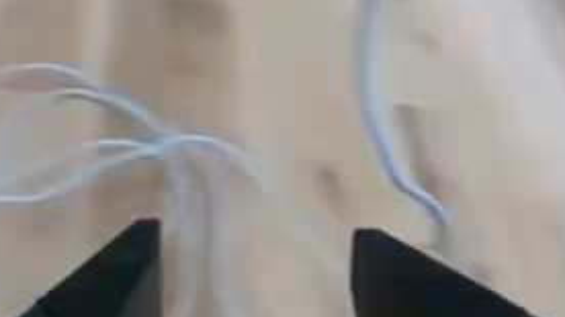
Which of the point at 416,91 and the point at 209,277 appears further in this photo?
the point at 416,91

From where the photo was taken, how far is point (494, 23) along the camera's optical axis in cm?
47.2

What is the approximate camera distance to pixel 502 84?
435 millimetres

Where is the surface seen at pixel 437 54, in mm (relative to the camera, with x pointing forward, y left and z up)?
(432, -96, 66)

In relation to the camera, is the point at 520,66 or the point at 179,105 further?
the point at 520,66

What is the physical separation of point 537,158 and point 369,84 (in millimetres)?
107

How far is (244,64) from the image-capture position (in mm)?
371

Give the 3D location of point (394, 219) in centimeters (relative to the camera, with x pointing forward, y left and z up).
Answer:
(34.4, -5.4, -3.1)

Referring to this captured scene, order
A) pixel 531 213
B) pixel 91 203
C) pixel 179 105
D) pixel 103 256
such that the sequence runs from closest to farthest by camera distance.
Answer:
pixel 103 256 → pixel 91 203 → pixel 179 105 → pixel 531 213

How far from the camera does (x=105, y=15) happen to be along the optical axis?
1.172 feet

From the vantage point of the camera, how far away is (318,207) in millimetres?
332

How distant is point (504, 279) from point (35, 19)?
0.901 feet

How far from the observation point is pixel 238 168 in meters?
0.329

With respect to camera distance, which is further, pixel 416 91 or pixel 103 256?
pixel 416 91

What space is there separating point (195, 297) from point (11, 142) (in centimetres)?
11.0

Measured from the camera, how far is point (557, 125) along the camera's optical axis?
1.412 ft

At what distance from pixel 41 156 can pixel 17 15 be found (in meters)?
0.091

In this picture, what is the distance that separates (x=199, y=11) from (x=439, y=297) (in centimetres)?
32.5

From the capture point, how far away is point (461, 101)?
413 mm

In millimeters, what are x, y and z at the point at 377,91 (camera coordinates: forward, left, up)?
(395, -54, 40)

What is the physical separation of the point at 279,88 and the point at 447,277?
0.283 m

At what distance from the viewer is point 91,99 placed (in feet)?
1.054

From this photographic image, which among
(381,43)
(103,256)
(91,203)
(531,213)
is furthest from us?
(381,43)
